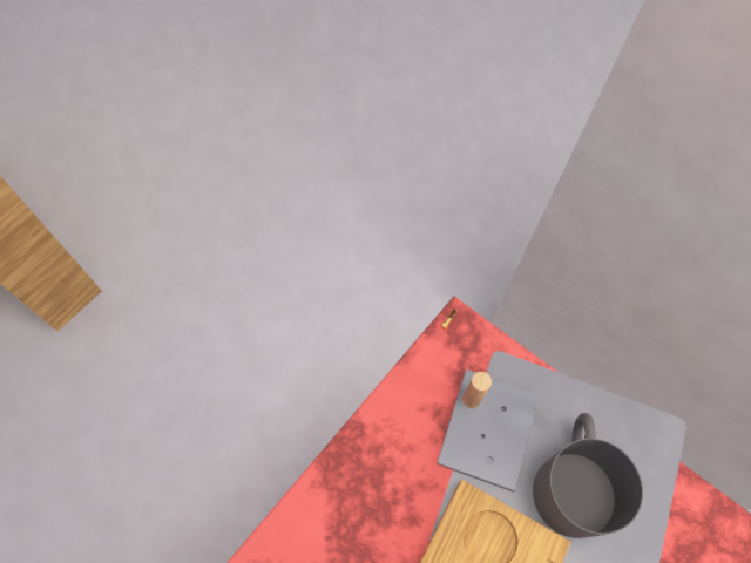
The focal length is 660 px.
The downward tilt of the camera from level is 65°.
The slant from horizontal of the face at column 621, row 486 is 89°.
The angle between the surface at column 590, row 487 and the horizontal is 0°.
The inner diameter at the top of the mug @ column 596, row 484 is 8 centimeters.
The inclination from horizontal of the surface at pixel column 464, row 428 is 0°.
